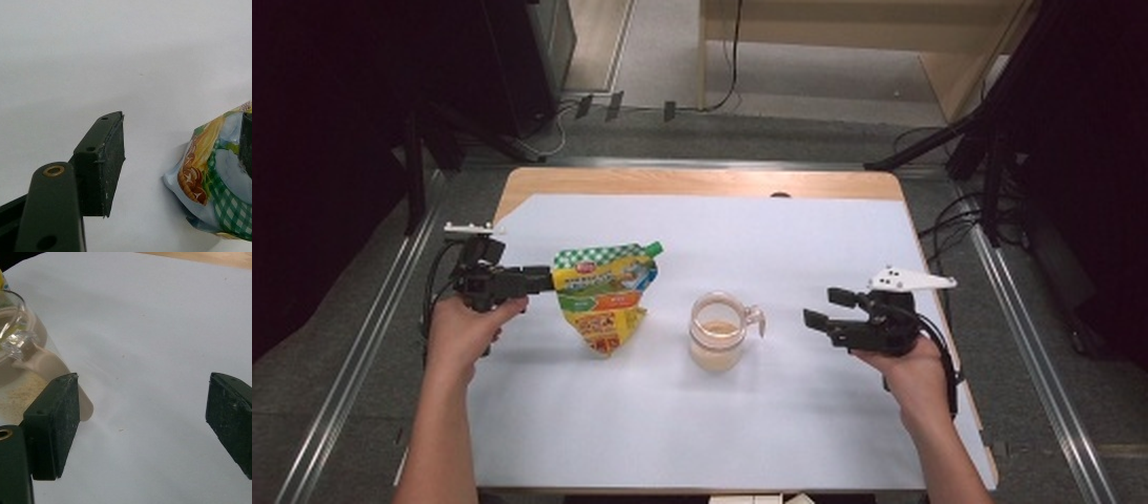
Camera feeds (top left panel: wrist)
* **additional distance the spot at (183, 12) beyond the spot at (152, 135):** 4.0 inches
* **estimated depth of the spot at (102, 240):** 6.3 inches
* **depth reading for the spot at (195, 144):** 6.9 inches
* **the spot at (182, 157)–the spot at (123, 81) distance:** 3.6 inches
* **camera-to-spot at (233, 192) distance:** 5.4 inches
